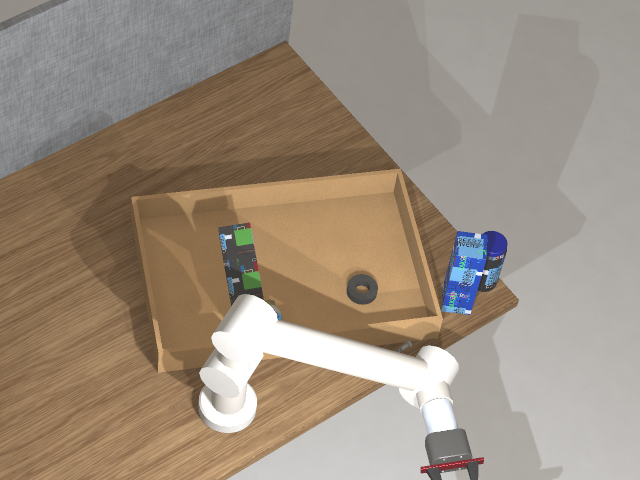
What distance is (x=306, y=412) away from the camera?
3.72 metres

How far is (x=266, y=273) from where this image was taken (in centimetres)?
390.6

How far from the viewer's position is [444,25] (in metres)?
5.21

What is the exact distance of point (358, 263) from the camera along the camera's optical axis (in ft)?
12.94

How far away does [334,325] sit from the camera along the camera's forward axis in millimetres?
3845

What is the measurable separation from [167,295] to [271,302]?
224 millimetres

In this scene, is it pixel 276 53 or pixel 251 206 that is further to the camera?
pixel 276 53

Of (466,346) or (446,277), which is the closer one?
(446,277)

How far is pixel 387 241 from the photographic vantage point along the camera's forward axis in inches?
156.87

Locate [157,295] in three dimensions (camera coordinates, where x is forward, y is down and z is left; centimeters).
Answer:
(384.8, 11.8, 34.5)

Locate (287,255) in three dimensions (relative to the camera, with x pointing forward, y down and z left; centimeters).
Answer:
(393.8, 3.4, 7.1)

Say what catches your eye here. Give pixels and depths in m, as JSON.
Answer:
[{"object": "box", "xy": [464, 272], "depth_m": 3.769}]

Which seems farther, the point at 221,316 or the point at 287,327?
the point at 221,316

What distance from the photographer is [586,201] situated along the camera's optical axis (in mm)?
4888

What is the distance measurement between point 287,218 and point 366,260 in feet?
0.66

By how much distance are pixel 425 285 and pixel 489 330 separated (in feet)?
2.59

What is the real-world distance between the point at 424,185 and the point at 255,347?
5.117 ft

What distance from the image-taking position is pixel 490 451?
14.483ft
